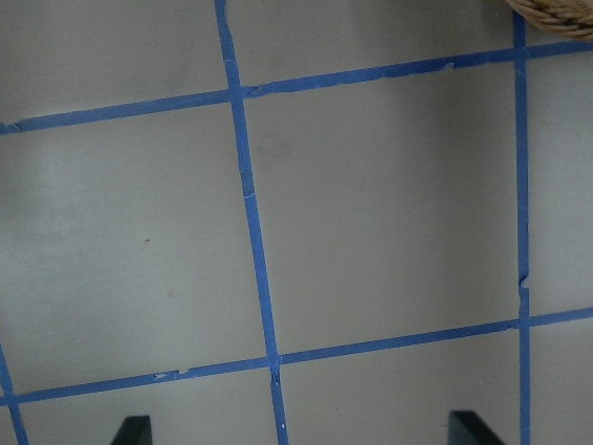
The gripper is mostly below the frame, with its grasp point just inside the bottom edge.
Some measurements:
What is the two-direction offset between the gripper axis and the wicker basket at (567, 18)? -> right: 19.5 cm, then up: 19.5 cm
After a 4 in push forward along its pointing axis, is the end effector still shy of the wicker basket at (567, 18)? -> yes
